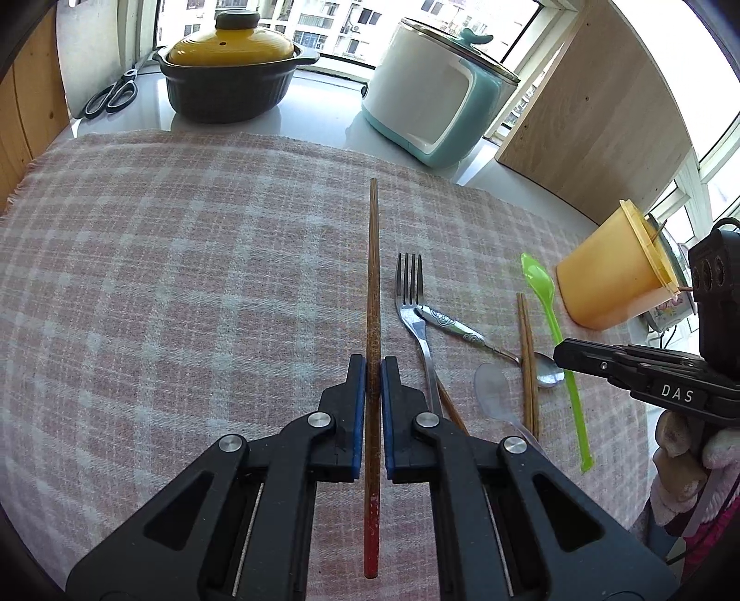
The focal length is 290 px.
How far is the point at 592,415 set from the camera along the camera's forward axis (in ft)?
0.764

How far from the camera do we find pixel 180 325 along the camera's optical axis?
0.477 ft

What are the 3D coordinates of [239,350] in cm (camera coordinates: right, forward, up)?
(-7.8, 15.4, -3.5)

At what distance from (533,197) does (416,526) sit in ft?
1.583

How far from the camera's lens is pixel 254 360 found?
0.154 m

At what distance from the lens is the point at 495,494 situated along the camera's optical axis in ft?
0.195

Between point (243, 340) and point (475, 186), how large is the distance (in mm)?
328

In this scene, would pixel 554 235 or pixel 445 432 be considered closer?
pixel 445 432

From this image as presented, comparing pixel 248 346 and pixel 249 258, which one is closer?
pixel 248 346

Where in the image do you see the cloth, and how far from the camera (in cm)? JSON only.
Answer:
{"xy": [185, 278], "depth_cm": 15.9}

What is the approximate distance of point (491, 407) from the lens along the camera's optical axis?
0.642 feet

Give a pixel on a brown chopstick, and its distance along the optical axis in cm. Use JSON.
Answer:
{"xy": [373, 287], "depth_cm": 14.9}

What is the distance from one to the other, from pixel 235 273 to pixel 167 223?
7.3cm

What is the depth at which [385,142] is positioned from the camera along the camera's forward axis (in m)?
0.312

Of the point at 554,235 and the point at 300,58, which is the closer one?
the point at 300,58

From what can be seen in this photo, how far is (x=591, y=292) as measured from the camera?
0.843 ft

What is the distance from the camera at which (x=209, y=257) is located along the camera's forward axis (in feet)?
0.563

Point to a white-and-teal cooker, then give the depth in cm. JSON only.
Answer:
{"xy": [435, 102], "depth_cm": 24.6}

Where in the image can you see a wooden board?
(597,116)

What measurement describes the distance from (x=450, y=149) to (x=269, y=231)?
19.5 cm

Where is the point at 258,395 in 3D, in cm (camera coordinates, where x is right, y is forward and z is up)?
(-6.4, 14.6, -5.9)

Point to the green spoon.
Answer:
(551, 315)

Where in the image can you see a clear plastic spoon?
(493,389)
